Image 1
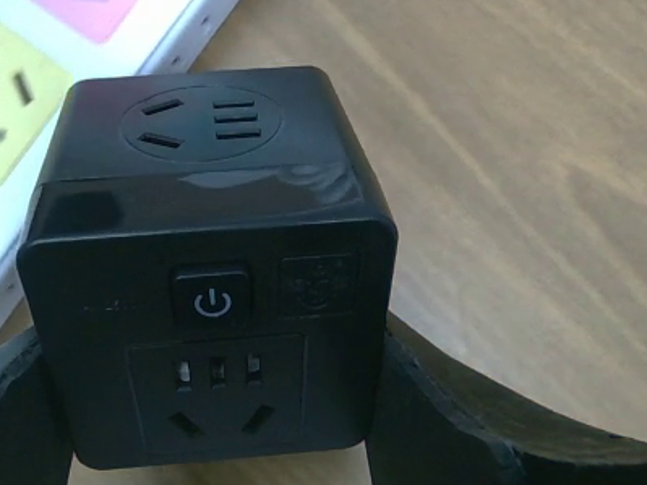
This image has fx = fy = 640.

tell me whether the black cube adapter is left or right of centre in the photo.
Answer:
left
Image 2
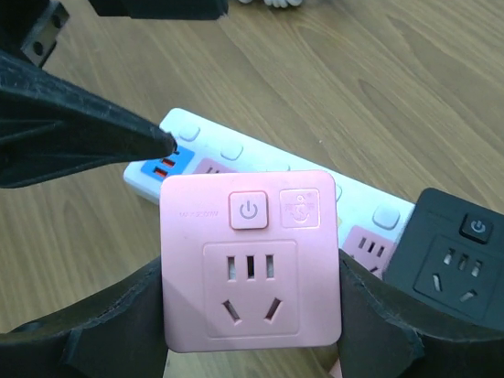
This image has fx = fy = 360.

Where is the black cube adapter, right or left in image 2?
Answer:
right
